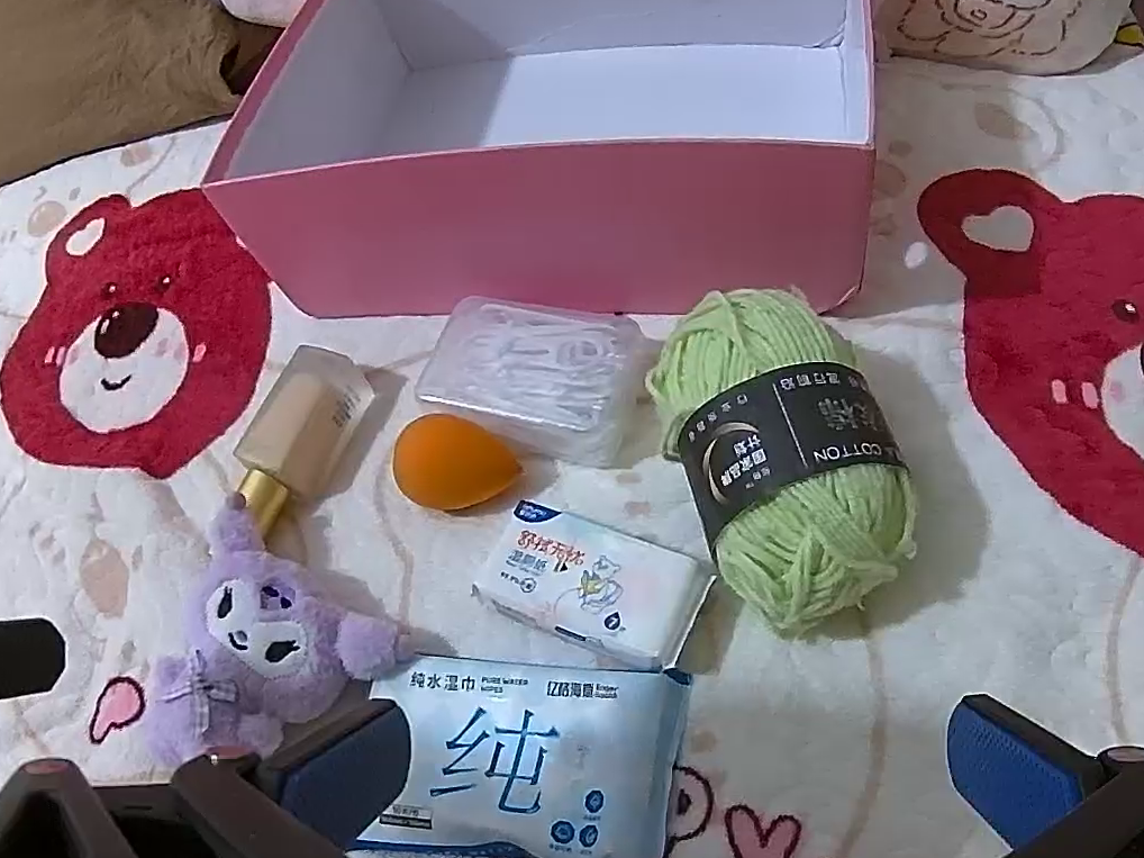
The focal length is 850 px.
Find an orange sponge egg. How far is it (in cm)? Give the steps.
Location: (446, 461)
Endpoints: (432, 508), (475, 423)
Size in pixels = √((475 − 432)² + (508 − 423)²) = 95 px
Real size ≈ 3.8 cm
Distance = focal length × real size ÷ size in pixels = 850 × 3.8 ÷ 95 = 34.0 cm
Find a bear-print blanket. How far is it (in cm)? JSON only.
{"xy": [27, 380], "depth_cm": 39.7}
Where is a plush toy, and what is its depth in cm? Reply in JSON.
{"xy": [271, 653], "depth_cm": 29.1}
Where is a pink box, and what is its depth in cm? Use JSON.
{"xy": [602, 106], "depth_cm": 42.2}
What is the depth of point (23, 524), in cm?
35.4
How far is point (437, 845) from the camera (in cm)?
27.9
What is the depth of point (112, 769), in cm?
30.0
